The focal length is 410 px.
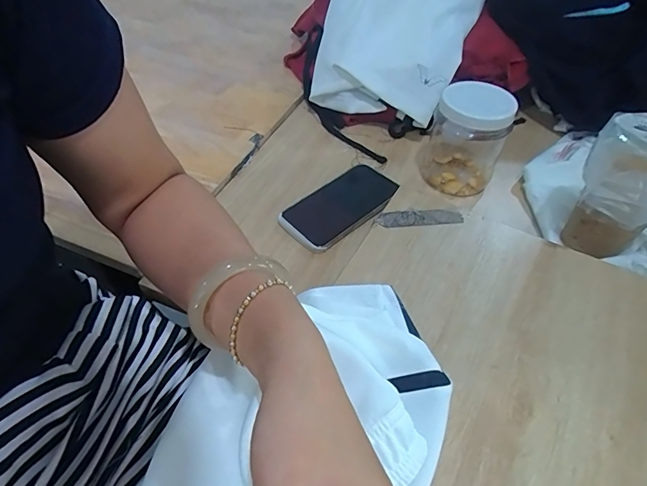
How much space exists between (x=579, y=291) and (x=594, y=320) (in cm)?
3.5

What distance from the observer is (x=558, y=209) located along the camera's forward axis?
539 millimetres

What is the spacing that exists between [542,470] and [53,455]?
1.186 feet

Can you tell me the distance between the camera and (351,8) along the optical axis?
0.644 m

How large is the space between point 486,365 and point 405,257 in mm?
130

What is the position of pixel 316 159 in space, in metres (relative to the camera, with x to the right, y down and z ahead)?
(-0.011, -0.124, 0.611)

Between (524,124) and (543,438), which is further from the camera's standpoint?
(524,124)

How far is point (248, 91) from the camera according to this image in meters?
0.718

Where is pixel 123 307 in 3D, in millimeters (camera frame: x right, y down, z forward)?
(-186, 59, 384)

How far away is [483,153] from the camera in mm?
602

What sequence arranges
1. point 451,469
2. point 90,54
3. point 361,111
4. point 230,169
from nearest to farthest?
point 90,54 → point 451,469 → point 230,169 → point 361,111

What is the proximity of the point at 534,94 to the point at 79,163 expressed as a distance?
72.5 centimetres

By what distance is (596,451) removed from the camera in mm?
317

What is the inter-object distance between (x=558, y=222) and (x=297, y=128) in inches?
15.78

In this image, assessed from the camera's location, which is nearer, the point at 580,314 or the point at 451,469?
the point at 451,469

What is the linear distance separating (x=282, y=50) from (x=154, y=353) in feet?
2.191

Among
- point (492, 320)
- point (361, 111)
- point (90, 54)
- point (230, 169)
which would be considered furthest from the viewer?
point (361, 111)

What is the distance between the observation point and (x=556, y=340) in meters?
0.377

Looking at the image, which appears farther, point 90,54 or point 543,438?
point 543,438

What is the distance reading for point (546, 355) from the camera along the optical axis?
36.7cm

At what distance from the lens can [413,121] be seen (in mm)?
638

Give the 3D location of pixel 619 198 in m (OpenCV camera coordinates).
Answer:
(0.272, -0.042, 0.379)

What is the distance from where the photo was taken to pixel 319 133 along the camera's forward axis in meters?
0.658
